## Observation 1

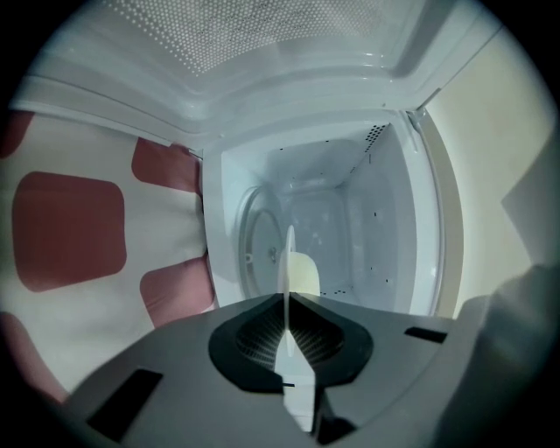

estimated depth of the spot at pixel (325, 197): 13.6 inches
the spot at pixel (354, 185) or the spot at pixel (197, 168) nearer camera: the spot at pixel (197, 168)
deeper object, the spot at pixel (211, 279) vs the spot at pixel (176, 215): the spot at pixel (211, 279)
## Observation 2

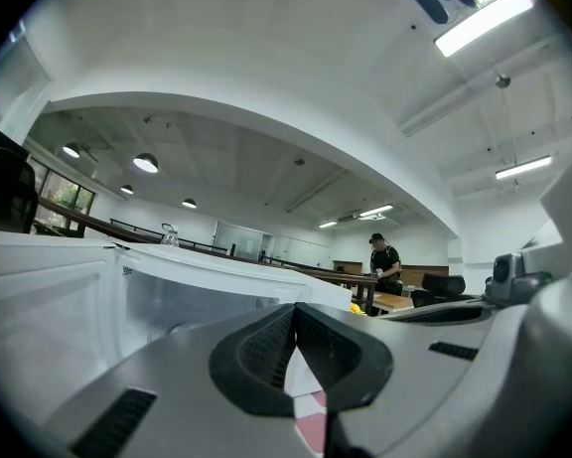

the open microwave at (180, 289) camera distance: 15.9 inches
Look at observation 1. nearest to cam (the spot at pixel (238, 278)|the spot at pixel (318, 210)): the spot at pixel (238, 278)
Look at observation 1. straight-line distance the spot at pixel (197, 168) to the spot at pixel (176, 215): 2.7 inches
